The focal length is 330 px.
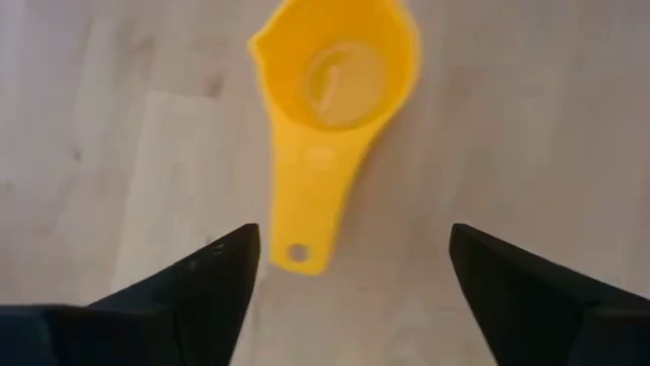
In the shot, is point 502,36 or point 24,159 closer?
point 502,36

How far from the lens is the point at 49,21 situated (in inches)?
8.13

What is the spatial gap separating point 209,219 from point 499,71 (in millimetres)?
178

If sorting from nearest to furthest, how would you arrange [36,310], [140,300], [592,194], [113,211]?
[36,310]
[140,300]
[592,194]
[113,211]

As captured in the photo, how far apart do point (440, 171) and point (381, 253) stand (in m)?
0.054

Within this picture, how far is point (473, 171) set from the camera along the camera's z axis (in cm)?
17.2

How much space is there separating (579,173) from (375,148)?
10.4 centimetres

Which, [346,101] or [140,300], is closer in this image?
[140,300]

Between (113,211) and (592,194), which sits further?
(113,211)

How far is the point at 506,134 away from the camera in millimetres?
171

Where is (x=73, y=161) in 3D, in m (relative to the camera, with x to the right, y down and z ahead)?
(-0.157, -0.015, 0.201)

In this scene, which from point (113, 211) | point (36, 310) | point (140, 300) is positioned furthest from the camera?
point (113, 211)

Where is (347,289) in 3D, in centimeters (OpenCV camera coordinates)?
(1.1, 5.6, 17.8)

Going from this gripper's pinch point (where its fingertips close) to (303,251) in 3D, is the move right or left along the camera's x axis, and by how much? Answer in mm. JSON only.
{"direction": "left", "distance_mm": 22}

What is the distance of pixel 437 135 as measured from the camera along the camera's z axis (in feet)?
0.575

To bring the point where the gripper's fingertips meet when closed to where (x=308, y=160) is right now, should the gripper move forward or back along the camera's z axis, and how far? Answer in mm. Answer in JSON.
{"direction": "forward", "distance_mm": 35}

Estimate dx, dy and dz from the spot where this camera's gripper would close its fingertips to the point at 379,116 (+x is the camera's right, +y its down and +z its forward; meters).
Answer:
(0.013, -0.050, 0.036)

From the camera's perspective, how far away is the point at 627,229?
0.532 feet

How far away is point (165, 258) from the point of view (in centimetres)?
19.2

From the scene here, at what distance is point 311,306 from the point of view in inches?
7.10

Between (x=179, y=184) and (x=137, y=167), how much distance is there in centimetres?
2.9

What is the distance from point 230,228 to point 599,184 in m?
0.196

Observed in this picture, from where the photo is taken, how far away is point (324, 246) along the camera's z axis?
15.3 cm

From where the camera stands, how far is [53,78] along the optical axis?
205mm

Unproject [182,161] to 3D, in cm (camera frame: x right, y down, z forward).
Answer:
(-8.5, -1.5, 19.3)

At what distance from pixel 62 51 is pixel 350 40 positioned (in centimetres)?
18.2

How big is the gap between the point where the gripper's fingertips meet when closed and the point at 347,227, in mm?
70
